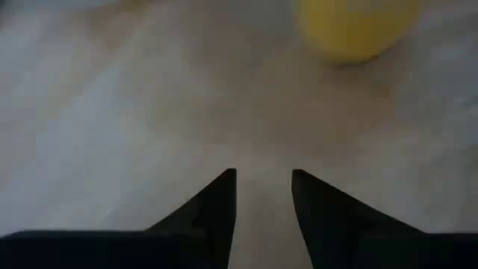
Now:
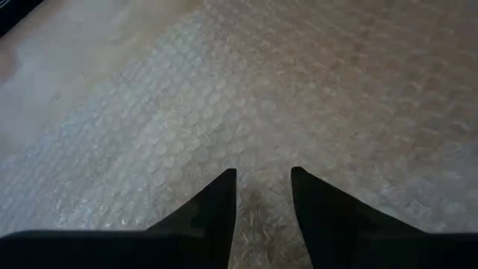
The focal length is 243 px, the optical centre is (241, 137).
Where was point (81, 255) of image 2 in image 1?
on the gripper
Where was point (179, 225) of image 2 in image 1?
on the gripper
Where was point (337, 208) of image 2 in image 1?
on the gripper
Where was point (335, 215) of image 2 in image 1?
on the gripper
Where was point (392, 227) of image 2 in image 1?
on the gripper
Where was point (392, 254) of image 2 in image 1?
on the gripper
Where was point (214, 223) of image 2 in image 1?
on the gripper
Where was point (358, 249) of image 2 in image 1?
on the gripper
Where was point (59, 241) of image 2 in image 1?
on the gripper
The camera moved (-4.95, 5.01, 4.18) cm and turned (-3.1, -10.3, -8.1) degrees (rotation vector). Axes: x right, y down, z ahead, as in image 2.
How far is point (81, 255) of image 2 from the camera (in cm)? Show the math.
Same point in image 1: it moves with the camera, so can't triangulate
Estimated depth ≈ 3.5 cm
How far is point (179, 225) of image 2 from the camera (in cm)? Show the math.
Same point in image 1: it moves with the camera, so can't triangulate
Estimated depth ≈ 5.8 cm
